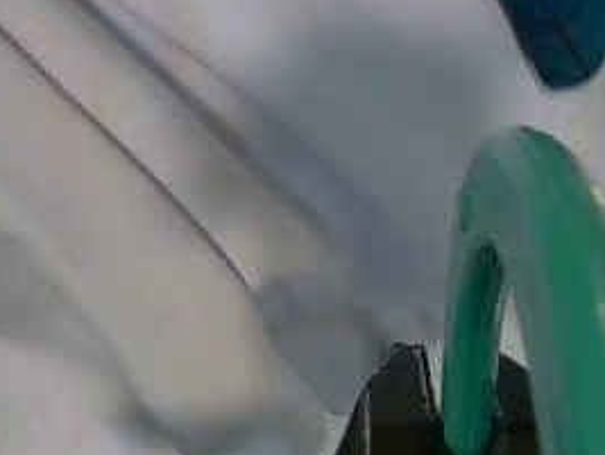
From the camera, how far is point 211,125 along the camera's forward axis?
142mm

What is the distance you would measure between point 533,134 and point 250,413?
0.086m

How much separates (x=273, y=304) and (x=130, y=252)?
0.028 m

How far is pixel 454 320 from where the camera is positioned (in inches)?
3.20

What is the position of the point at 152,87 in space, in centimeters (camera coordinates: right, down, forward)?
(-2.1, -2.0, 13.6)

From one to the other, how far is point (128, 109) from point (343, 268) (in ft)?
0.152

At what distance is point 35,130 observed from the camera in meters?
0.129

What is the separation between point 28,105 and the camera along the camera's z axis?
128 mm

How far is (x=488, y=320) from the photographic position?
79mm

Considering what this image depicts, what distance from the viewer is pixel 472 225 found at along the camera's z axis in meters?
0.071

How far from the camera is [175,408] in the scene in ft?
0.463

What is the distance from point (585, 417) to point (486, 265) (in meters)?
0.022

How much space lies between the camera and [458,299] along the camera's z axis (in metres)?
0.080

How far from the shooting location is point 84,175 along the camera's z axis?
13.2 cm

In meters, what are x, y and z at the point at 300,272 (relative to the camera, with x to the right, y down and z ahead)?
(0.000, 0.008, 0.155)

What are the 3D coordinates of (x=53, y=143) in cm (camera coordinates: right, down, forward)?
(-3.4, -1.2, 13.0)

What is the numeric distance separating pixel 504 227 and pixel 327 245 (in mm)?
91

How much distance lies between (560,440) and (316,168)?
0.328 feet
